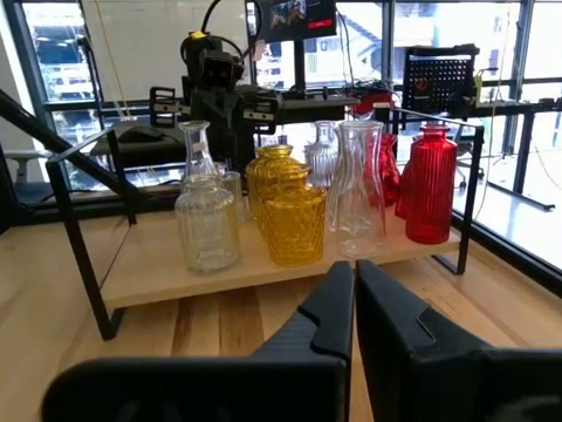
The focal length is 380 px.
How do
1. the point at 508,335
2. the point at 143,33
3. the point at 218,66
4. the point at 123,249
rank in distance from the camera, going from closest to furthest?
the point at 508,335
the point at 123,249
the point at 218,66
the point at 143,33

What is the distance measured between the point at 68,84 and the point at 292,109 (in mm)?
2508

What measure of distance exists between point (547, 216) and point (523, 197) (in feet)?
1.325

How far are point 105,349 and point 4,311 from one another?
16.4 cm

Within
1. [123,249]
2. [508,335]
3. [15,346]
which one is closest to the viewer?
[508,335]

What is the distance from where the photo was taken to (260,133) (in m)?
0.595

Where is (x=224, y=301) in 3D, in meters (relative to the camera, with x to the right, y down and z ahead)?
(-0.063, 0.103, 0.439)

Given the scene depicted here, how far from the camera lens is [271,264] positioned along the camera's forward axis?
0.422 m

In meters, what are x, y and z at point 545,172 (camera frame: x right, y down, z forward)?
(2.589, -0.374, 3.482)

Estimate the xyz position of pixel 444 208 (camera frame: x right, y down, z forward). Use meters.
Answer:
(0.189, -0.003, 0.423)

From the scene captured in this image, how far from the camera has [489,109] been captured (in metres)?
2.621

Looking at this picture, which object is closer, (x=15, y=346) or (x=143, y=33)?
(x=15, y=346)

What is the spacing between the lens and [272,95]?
58.0 centimetres

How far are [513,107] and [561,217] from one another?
0.960 m

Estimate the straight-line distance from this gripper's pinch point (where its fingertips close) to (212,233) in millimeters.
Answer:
308

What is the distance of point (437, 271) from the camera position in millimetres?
461

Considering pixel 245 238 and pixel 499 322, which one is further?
pixel 245 238

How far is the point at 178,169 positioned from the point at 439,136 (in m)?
0.757

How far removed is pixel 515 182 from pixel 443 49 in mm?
1642

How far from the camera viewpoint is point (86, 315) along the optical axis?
43.3 centimetres

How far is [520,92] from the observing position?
3.541 meters

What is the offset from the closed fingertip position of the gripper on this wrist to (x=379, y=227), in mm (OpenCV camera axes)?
(93, 1, 318)

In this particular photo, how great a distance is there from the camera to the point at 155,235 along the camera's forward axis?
1.683 ft

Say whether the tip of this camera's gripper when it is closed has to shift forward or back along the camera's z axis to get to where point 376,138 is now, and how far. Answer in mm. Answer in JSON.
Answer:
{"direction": "forward", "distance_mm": 291}

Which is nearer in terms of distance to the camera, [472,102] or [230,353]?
[230,353]

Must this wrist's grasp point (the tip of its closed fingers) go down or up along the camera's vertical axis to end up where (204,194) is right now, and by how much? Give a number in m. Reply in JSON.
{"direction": "up", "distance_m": 0.036}

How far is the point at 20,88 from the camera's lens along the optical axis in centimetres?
285.2
